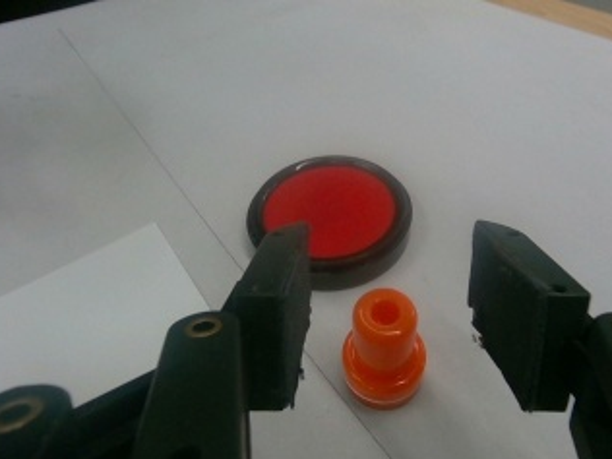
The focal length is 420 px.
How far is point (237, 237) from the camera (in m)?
0.19
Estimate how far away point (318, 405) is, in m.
0.13
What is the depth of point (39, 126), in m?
0.26
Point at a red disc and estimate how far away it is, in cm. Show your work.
Position in the image: (336, 198)
Edge pixels: (264, 213), (394, 213)
Apparent size = 394 - 264 = 130 px
Real size ≈ 5.5 cm
Distance = focal length × real size / apparent size = 420 × 5.5 / 130 = 17.8 cm
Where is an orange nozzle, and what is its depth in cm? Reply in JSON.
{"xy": [384, 349], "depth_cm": 11.4}
